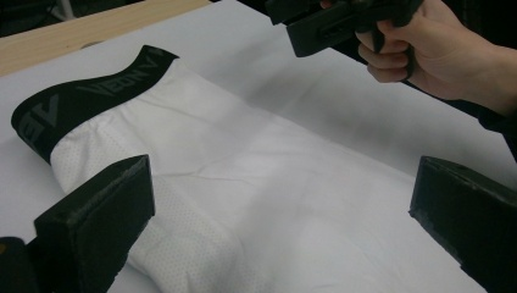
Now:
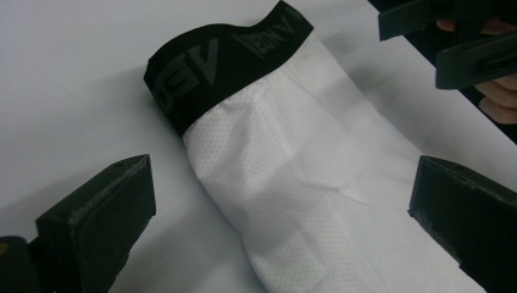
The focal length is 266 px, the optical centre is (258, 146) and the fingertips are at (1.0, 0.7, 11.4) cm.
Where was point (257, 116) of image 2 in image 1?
[102, 138]
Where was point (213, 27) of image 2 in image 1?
[57, 87]
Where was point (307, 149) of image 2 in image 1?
[162, 150]
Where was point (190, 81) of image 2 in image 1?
[38, 128]
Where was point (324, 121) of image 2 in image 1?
[187, 125]
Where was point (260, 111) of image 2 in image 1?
[105, 134]
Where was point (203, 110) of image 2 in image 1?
[52, 145]
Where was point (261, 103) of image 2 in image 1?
[106, 127]
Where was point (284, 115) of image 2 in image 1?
[135, 131]
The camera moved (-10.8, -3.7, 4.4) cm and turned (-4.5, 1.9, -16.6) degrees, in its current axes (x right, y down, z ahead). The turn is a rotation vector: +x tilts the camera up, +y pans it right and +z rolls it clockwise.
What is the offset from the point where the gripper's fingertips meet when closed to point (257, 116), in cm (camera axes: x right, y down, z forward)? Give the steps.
Same point in image 1: (102, 138)
Lens distortion: small
With the camera's turn undone = (102, 138) rotated by (4.5, -1.9, 16.6) degrees = (100, 70)
Parallax in x = 100 - 257 = -157 px
Pixels from centre = 100 - 258 = -158 px
Depth = (focal length × move right - pixels from centre × move ahead) / parallax = (266 × (-10.8) - (-158) × 4.4) / (-157) = (-2872.8 - (-695.2)) / (-157) = -2177.6 / (-157) = 13.9 cm
Right of the camera = (x - centre x) × depth / focal length = (257 - 258) × 13.9 / 266 = -0.1 cm
Down from the camera = (y - centre y) × depth / focal length = (116 - 146) × 13.9 / 266 = -1.6 cm
Offset = (right, down, depth) - fingertips = (-0.1, -1.6, 13.9) - (1.0, 0.7, 11.4) = (-1.1, -2.3, 2.5) cm
Would the fingertips close on that exact spot? no
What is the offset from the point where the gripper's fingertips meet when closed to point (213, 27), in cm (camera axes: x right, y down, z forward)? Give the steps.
Same point in image 1: (57, 87)
Lens distortion: small
With the camera's turn undone = (57, 87) rotated by (4.5, -1.9, 16.6) degrees = (67, 3)
Parallax in x = 67 - 213 = -146 px
Pixels from centre = 67 - 258 = -191 px
Depth = (focal length × move right - pixels from centre × move ahead) / parallax = (266 × (-10.8) - (-191) × 4.4) / (-146) = (-2872.8 - (-840.4)) / (-146) = -2032.4 / (-146) = 13.9 cm
Right of the camera = (x - centre x) × depth / focal length = (213 - 258) × 13.9 / 266 = -2.4 cm
Down from the camera = (y - centre y) × depth / focal length = (27 - 146) × 13.9 / 266 = -6.2 cm
Offset = (right, down, depth) - fingertips = (-2.4, -6.2, 13.9) - (1.0, 0.7, 11.4) = (-3.4, -6.9, 2.5) cm
Would the fingertips close on that exact spot? no
